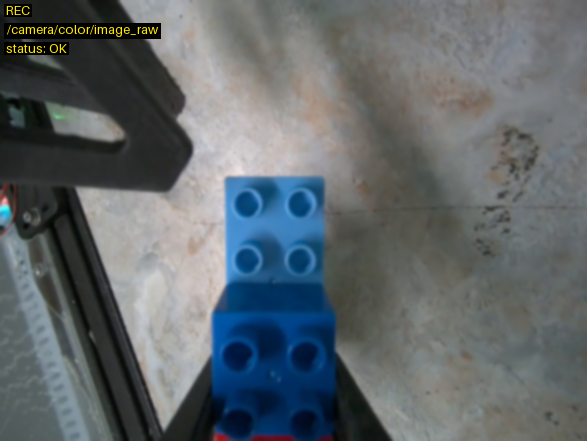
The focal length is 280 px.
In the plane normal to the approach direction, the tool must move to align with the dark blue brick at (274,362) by 0.002 meters right and 0.023 meters up.
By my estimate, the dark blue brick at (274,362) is 0.072 meters from the camera.
